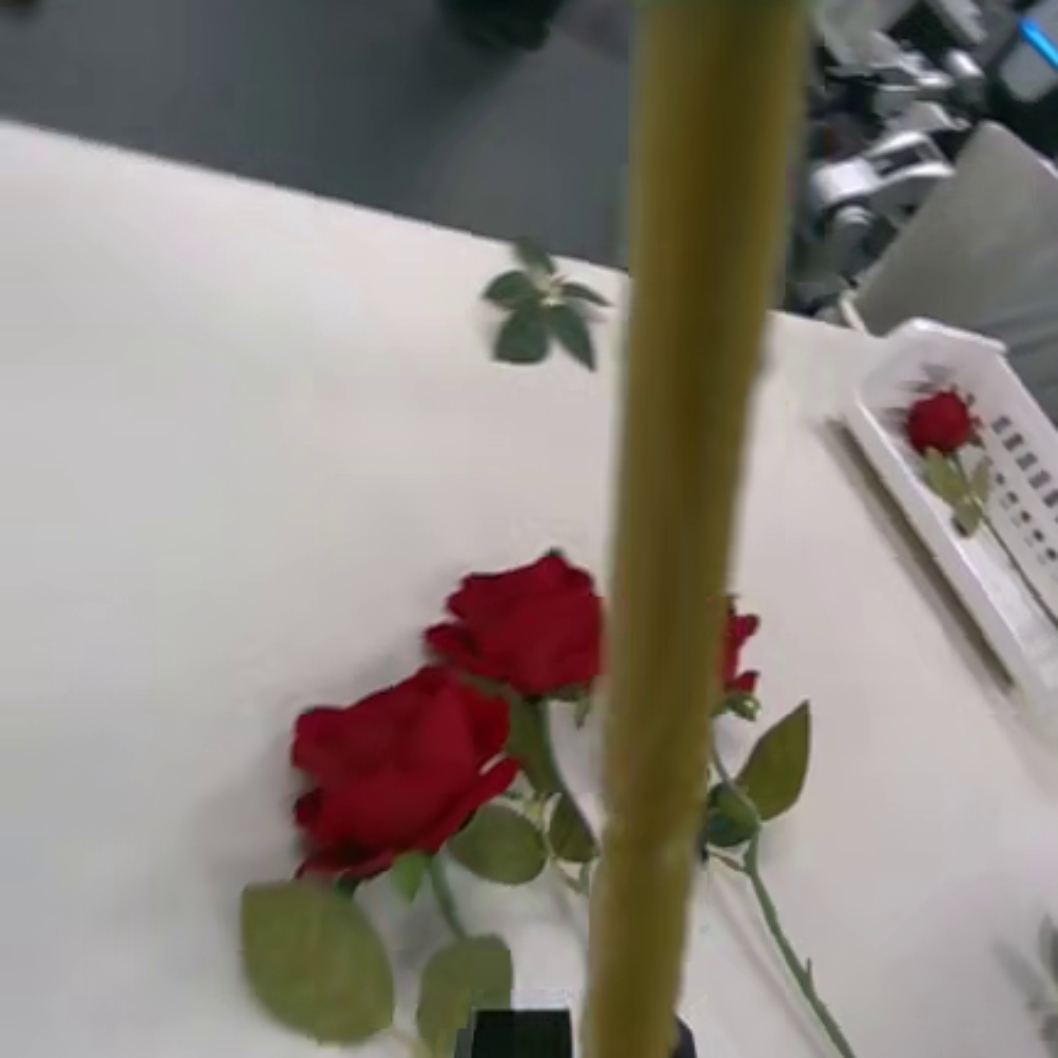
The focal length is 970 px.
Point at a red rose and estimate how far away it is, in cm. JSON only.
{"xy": [418, 762], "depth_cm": 33.3}
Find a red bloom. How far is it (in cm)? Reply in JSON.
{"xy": [946, 423], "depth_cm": 98.8}
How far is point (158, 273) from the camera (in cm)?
47.5
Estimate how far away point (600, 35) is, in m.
3.820
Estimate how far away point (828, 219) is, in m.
2.292
